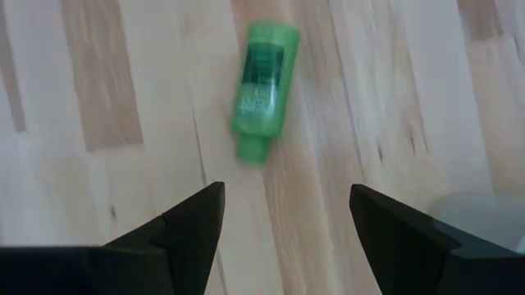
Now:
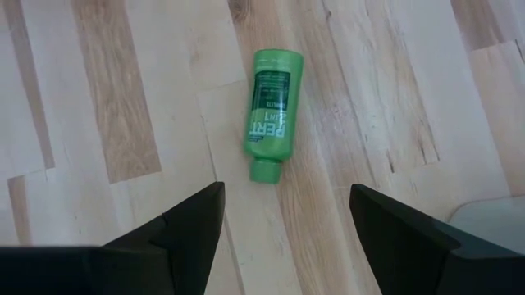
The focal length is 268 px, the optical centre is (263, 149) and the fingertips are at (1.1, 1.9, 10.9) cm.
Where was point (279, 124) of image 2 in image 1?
[269, 101]
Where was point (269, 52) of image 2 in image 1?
[265, 23]
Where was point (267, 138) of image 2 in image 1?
[255, 114]
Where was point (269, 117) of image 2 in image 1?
[259, 92]
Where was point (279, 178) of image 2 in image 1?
[266, 157]
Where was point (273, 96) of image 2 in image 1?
[265, 70]
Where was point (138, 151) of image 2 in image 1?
[118, 120]
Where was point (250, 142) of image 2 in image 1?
[238, 118]
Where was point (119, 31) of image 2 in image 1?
out of view
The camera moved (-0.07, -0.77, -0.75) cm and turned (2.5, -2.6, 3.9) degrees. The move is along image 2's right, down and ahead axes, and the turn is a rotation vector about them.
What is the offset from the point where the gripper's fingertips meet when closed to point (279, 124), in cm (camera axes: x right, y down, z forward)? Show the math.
Match in image 1: (269, 101)
Lens distortion: small
With the camera's turn undone = (269, 101) rotated by (-2.5, 2.6, -3.9) degrees = (278, 112)
Parallax in y = 112 - 124 = -12 px
Pixels from centre = 112 - 149 = -37 px
Depth = (focal length · move down - pixels from centre · move ahead) / parallax = (268 · (-0.77) - (-37) · (-0.75)) / (-12) = (-206.36 - 27.75) / (-12) = -234.11 / (-12) = 19.5 cm
Right of the camera = (x - centre x) · depth / focal length = (279 - 263) · 19.5 / 268 = 1.2 cm
Down from the camera = (y - centre y) · depth / focal length = (124 - 149) · 19.5 / 268 = -1.8 cm
From the fingertips = (right, down, depth) - fingertips = (1.2, -1.8, 19.5) - (1.1, 1.9, 10.9) = (0.1, -3.7, 8.6) cm
Is that point where the fingertips would close? no
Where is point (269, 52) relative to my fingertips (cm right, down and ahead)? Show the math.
Match in image 1: (265, 23)
Lens distortion: small
With the camera's turn undone = (265, 23) rotated by (-2.5, 2.6, -3.9) degrees = (269, 37)
Parallax in y = 37 - 52 = -15 px
Pixels from centre = 37 - 149 = -112 px
Depth = (focal length · move down - pixels from centre · move ahead) / parallax = (268 · (-0.77) - (-112) · (-0.75)) / (-15) = (-206.36 - 84) / (-15) = -290.36 / (-15) = 19.4 cm
Right of the camera = (x - centre x) · depth / focal length = (269 - 263) · 19.4 / 268 = 0.4 cm
Down from the camera = (y - centre y) · depth / focal length = (52 - 149) · 19.4 / 268 = -7.0 cm
From the fingertips = (right, down, depth) - fingertips = (0.4, -7.0, 19.4) - (1.1, 1.9, 10.9) = (-0.7, -8.9, 8.5) cm
Is that point where the fingertips would close? no
